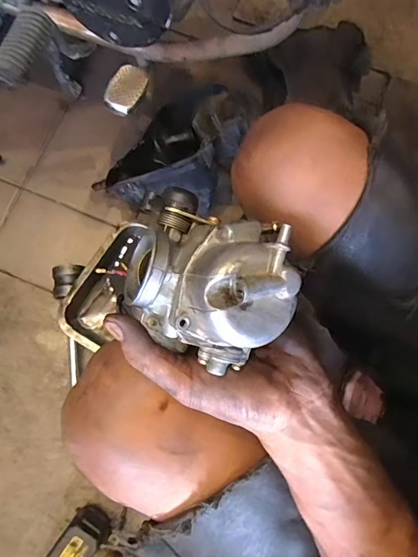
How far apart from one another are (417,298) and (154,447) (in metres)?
0.226

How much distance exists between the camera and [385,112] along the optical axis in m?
0.799

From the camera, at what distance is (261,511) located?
28.4 centimetres

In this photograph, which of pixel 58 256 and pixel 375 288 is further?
pixel 58 256

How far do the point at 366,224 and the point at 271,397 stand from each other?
0.487ft

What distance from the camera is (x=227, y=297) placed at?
194 mm

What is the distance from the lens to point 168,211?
0.233 m

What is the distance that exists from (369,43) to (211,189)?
1.592ft

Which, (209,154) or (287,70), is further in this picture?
(287,70)

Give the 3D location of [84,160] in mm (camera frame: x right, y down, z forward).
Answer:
(-227, -214, 767)

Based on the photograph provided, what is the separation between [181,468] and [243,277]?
0.160 m

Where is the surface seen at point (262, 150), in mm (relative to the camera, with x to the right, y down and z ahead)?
(38, -91, 301)

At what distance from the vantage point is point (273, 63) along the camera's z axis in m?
0.779

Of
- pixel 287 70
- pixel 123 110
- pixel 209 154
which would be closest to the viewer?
pixel 123 110

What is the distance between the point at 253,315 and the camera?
0.197 metres

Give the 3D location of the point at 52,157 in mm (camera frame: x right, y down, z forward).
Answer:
(-287, -221, 771)

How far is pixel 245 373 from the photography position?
0.797ft

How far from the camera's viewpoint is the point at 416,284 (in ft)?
1.070

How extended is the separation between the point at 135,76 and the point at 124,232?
28.8 centimetres

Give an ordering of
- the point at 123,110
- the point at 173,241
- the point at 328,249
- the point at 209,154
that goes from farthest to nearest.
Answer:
the point at 209,154 > the point at 123,110 > the point at 328,249 > the point at 173,241

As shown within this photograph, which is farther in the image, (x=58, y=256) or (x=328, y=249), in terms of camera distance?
(x=58, y=256)

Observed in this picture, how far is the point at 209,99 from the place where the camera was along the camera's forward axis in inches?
26.92
